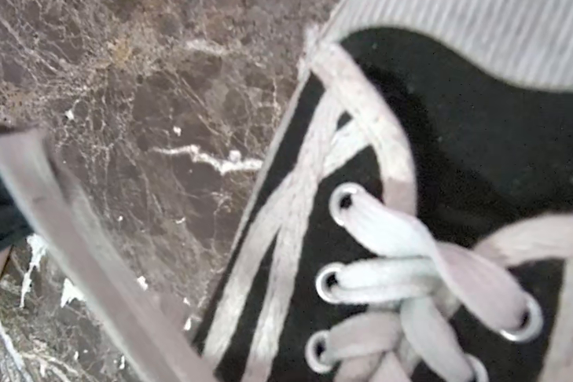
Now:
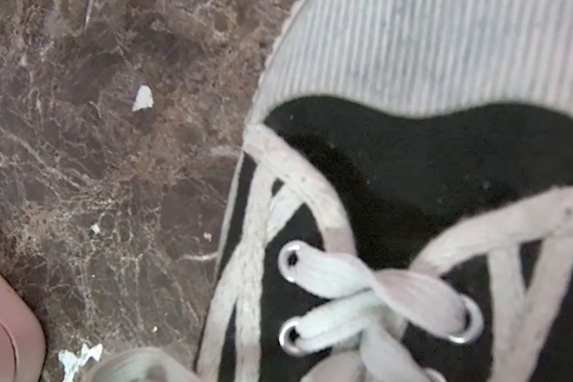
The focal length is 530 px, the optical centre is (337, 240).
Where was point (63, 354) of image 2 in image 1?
[31, 237]
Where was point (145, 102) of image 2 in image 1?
out of view
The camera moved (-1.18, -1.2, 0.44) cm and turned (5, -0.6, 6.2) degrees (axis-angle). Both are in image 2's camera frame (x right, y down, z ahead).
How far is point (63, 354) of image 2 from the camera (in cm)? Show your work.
In image 1: (31, 237)
Lens distortion: small, but non-square pixels can throw off triangulation
Depth ≈ 21.8 cm
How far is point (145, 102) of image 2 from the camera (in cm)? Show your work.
In image 1: out of view, so can't triangulate
Depth ≈ 19.3 cm
